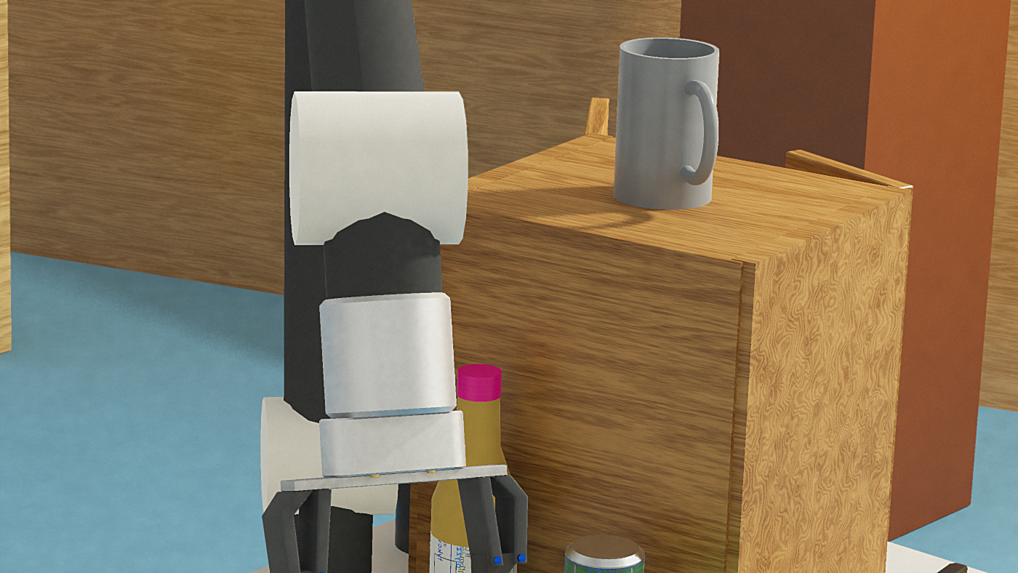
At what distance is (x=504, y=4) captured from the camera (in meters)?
5.345

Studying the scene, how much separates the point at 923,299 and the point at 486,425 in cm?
243.4

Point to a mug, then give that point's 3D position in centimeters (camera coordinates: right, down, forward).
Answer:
[666,123], at (10.7, -11.1, 218.4)

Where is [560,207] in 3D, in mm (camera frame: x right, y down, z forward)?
(36, -54, 2198)

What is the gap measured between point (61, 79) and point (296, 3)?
3625 millimetres

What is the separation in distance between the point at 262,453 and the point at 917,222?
2341mm

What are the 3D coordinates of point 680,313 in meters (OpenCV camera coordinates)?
(0.113, 0.018, 2.114)

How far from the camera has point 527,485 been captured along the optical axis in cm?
221.2

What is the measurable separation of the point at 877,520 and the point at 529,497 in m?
0.280

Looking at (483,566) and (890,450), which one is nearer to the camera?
(483,566)

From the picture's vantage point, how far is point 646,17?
5250 millimetres

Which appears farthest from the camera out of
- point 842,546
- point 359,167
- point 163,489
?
point 163,489

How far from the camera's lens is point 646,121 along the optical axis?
86.10 inches

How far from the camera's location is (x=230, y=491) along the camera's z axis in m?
4.697

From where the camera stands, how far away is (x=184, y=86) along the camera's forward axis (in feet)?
18.462

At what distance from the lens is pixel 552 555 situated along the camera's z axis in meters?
2.214

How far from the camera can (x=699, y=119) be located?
219.1cm

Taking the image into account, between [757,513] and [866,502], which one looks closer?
[757,513]
